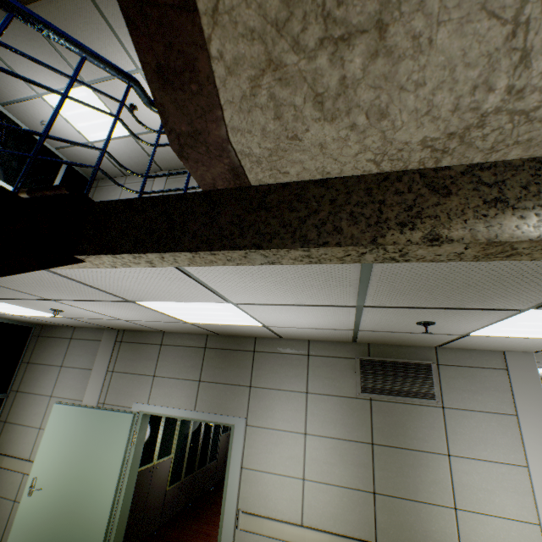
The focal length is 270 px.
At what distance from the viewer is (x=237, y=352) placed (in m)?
4.12

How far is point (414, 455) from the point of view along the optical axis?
3146 mm

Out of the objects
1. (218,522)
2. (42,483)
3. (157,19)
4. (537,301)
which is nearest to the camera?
(157,19)

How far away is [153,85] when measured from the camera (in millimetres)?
870

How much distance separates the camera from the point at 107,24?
11.5 feet

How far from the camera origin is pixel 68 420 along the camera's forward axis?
4199mm

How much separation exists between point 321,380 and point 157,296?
8.29 ft

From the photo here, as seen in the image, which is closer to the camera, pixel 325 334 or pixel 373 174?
pixel 373 174

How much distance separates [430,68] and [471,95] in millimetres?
134

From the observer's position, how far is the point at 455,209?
882 millimetres

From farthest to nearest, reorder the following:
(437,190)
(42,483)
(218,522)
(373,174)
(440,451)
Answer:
(218,522), (42,483), (440,451), (373,174), (437,190)

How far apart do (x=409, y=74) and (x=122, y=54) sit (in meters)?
4.70

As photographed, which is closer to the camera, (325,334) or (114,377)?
(325,334)

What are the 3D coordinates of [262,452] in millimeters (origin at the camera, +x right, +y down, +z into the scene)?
(-116, 2379, 3549)

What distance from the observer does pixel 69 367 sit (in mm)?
4777

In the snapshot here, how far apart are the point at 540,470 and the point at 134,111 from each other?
24.0ft

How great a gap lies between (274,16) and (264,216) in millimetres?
575

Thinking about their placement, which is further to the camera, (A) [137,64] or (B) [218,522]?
(B) [218,522]

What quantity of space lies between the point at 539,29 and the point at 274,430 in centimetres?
405

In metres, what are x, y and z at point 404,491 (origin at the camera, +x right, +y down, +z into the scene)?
(1.50, 2.48, 3.05)

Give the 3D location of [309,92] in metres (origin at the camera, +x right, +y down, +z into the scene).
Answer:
(0.11, -0.52, 0.80)

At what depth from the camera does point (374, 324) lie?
2.51 metres

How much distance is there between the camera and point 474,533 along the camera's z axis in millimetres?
2793
